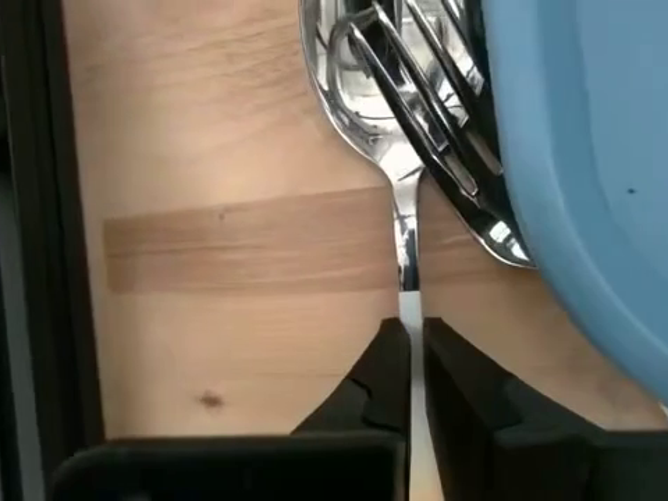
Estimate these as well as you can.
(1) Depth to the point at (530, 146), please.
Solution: 7.5 cm
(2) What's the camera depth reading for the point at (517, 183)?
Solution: 7.8 cm
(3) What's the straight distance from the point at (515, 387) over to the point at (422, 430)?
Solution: 3.7 cm
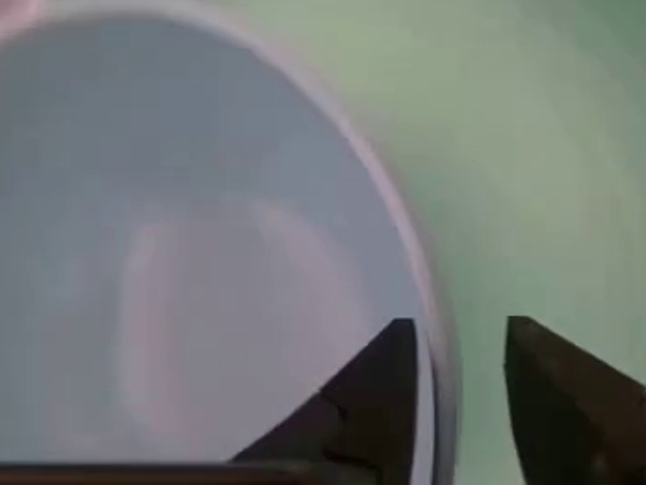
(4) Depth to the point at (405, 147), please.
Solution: 17.4 cm
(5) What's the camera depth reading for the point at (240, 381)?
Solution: 17.9 cm
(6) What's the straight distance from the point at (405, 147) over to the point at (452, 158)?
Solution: 1.4 cm
